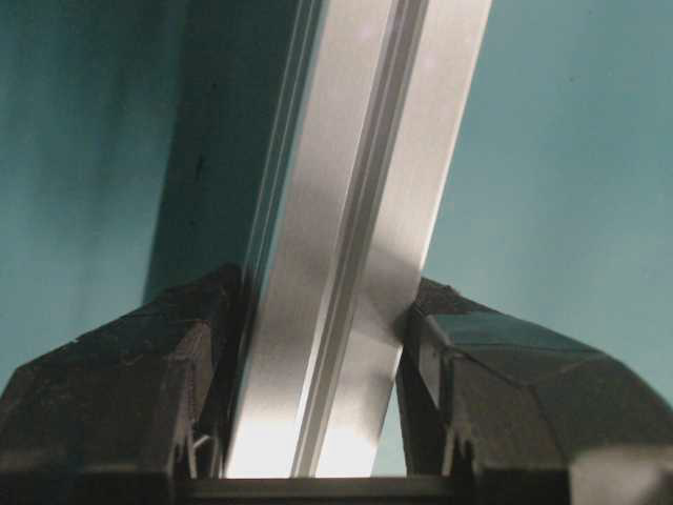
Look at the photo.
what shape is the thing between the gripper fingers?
long, straight and narrow
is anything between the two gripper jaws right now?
yes, there is
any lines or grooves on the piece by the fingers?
Yes, a dark groove with thin lighter lines runs lengthwise down its middle.
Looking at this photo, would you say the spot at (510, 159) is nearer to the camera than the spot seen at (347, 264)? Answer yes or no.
no
